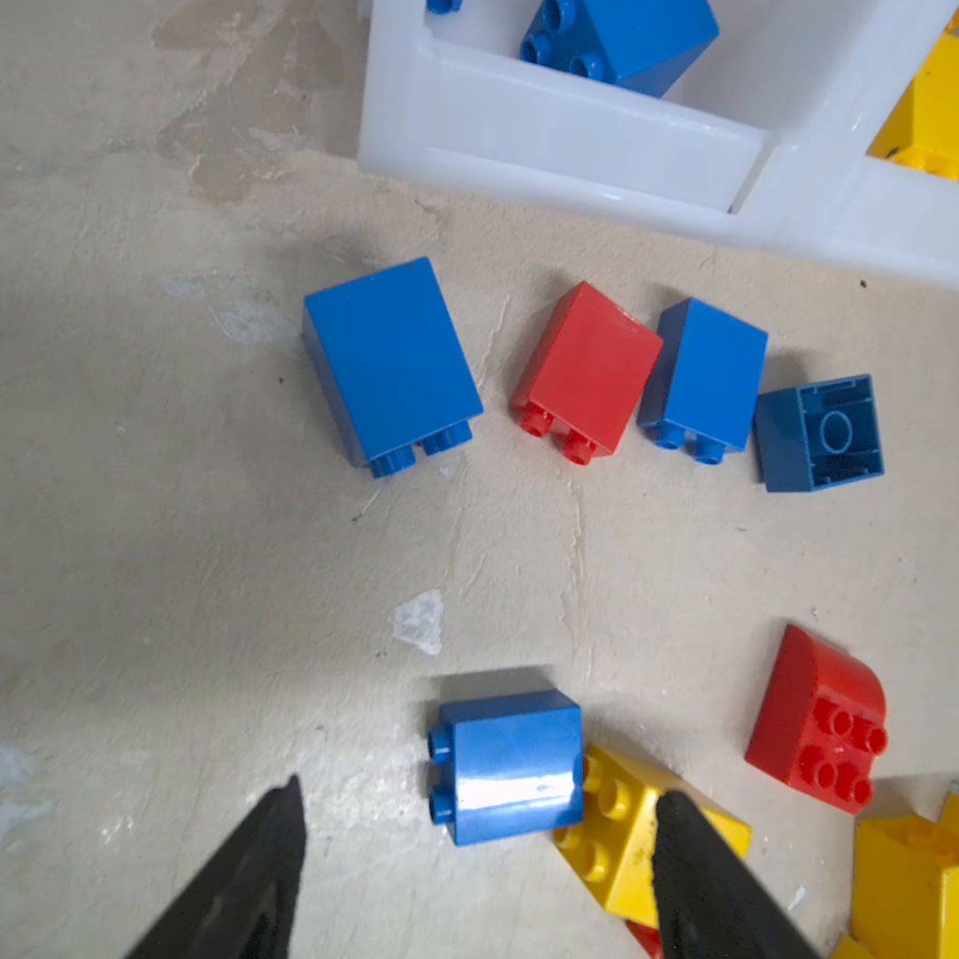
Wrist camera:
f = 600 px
Should the yellow lego at (x=931, y=886) be slid right or left to be centred horizontally, assuming the camera doesn't move? left
Is the glossy blue brick at (x=506, y=746) at a distance of at most 6 inches from the gripper's fingertips, in a straight line? yes
In this image, which way should the gripper move vertically to get farther from the blue lego at (x=382, y=344)? Answer up or down. down
Does the gripper move toward the blue lego at (x=382, y=344) when it travels right? no
Based on this camera view, which vertical direction (down or up) decreases the gripper's distance from the yellow lego at (x=931, y=886)? down
